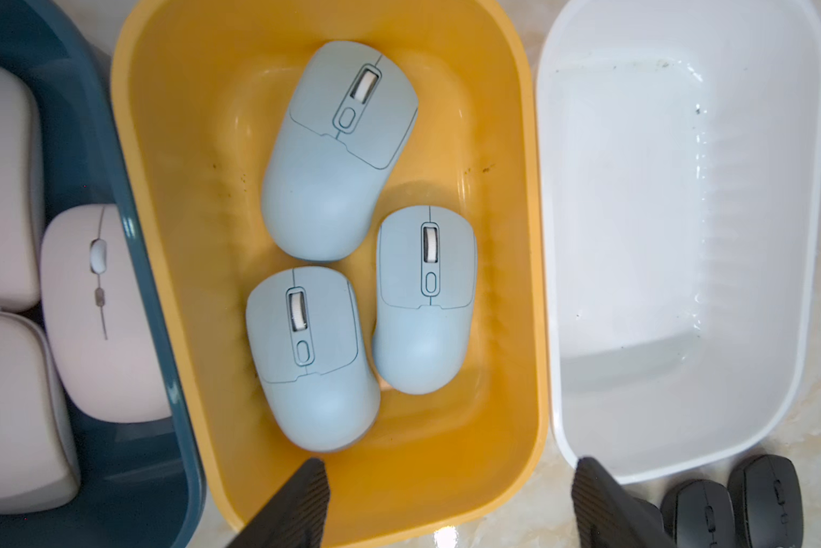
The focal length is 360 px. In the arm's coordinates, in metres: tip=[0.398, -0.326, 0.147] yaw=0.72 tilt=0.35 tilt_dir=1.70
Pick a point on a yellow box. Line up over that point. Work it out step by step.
Yellow box: at (499, 185)
Going straight down, the gripper lands at: (415, 341)
Error right in the picture ≈ 0.048 m
Error up in the picture ≈ 0.078 m
Picture right, in the arm's axes = (cos(yaw), sin(yaw)) = (cos(0.72), sin(0.72)) = (0.752, 0.659)
Picture up, in the arm's axes = (-sin(yaw), cos(yaw)) = (-0.659, 0.752)
Move = error right · picture right + error up · picture up = 0.048 · (0.752, 0.659) + 0.078 · (-0.659, 0.752) = (-0.015, 0.090) m
New position = tip + move = (0.398, -0.326) + (-0.015, 0.090) = (0.383, -0.236) m
Distance to move = √((-0.015)² + 0.090²) = 0.091 m
Lined up to begin with (within 0.02 m)? 0.091 ≥ 0.02, so no
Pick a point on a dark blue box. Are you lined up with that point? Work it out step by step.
Dark blue box: at (126, 491)
Going straight down, the gripper lands at: (415, 341)
Error right in the picture ≈ -0.166 m
Error up in the picture ≈ -0.083 m
Picture right, in the arm's axes = (cos(yaw), sin(yaw)) = (cos(0.72), sin(0.72)) = (0.752, 0.659)
Picture up, in the arm's axes = (-sin(yaw), cos(yaw)) = (-0.659, 0.752)
Move = error right · picture right + error up · picture up = -0.166 · (0.752, 0.659) + (-0.083) · (-0.659, 0.752) = (-0.070, -0.172) m
New position = tip + move = (0.398, -0.326) + (-0.070, -0.172) = (0.328, -0.498) m
Distance to move = √((-0.070)² + (-0.172)²) = 0.186 m
Lined up (within 0.02 m)? 0.186 ≥ 0.02, so no
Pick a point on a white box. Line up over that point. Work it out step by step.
White box: at (668, 242)
Going straight down, the gripper lands at: (415, 341)
Error right in the picture ≈ 0.184 m
Error up in the picture ≈ 0.043 m
Picture right, in the arm's axes = (cos(yaw), sin(yaw)) = (cos(0.72), sin(0.72)) = (0.752, 0.659)
Picture up, in the arm's axes = (-sin(yaw), cos(yaw)) = (-0.659, 0.752)
Move = error right · picture right + error up · picture up = 0.184 · (0.752, 0.659) + 0.043 · (-0.659, 0.752) = (0.110, 0.154) m
New position = tip + move = (0.398, -0.326) + (0.110, 0.154) = (0.508, -0.172) m
Distance to move = √(0.110² + 0.154²) = 0.189 m
Lined up to begin with (within 0.02 m)? 0.189 ≥ 0.02, so no
